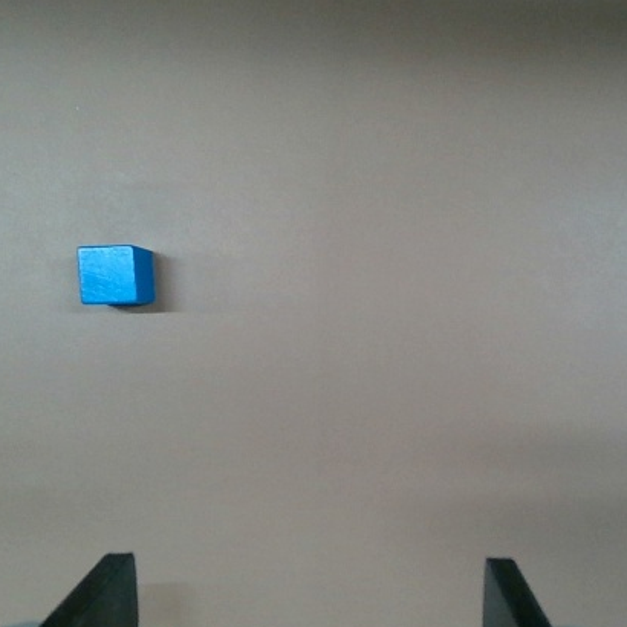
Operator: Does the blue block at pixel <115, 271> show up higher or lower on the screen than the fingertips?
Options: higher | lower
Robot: higher
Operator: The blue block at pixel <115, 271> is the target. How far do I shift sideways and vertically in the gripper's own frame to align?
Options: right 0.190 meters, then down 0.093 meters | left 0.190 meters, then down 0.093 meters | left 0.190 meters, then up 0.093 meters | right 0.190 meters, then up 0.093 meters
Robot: left 0.190 meters, then up 0.093 meters
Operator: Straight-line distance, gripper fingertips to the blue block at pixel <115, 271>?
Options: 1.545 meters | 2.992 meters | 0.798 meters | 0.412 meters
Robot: 0.412 meters
